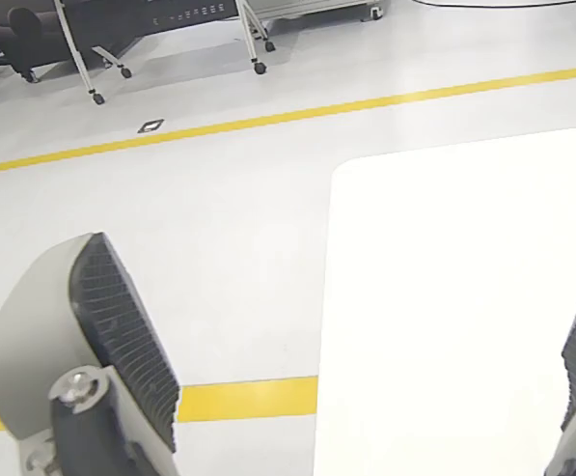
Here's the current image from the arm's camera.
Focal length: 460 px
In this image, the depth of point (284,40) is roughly 3.37 m.
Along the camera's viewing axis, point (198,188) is 2.12 m out.
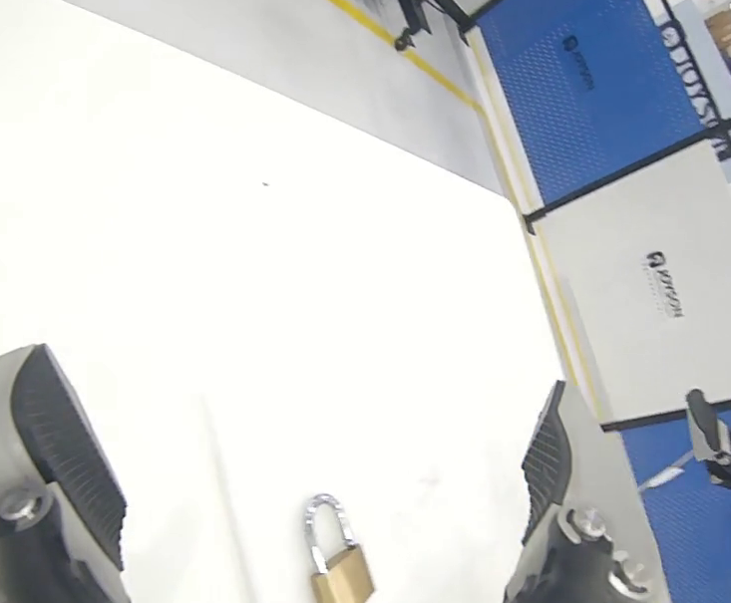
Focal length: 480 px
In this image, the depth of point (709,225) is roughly 2.53 m.
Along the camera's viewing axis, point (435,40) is 3.07 m out.
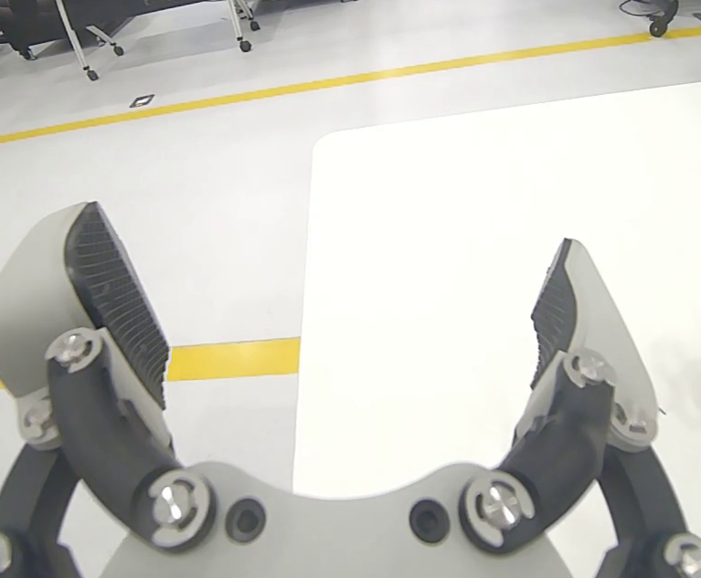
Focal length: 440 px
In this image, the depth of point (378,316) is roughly 0.34 m.
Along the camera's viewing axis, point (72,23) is 2.64 m out.
